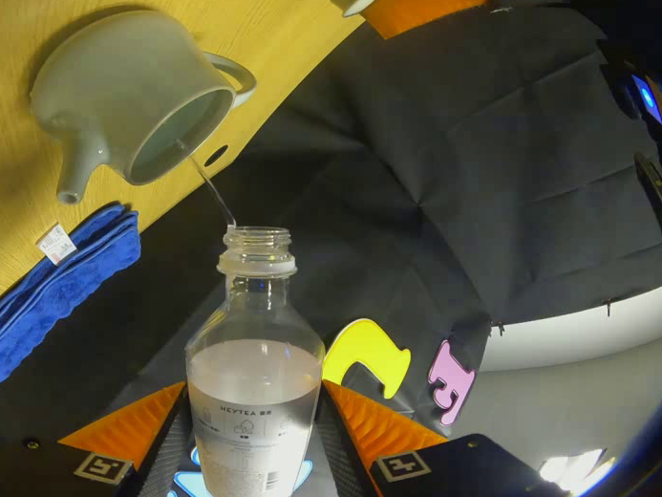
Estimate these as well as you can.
Farther one, point 59,114 or point 283,119? point 283,119
So how far away from us is the tilted bottle at 254,399 in this picture, in centimeters? Round it. 9
How far into the scene is point 277,147, counting from the camera, in centimeters? Round it. 65
Of point 136,384 and point 258,263, which sits deeper in the scene? point 136,384
Could you check which is nearer to the camera, point 166,316 or point 429,190? point 166,316
Could you tell me how far apart point 258,263 and the tilted bottle at 254,399 really are, in centimeters? Round it. 5
Tell me how far it is between point 166,316 and point 277,147. Give it in centimeters. Round it. 47
how far point 283,119 from point 429,190
Give it in centimeters. Round it. 44
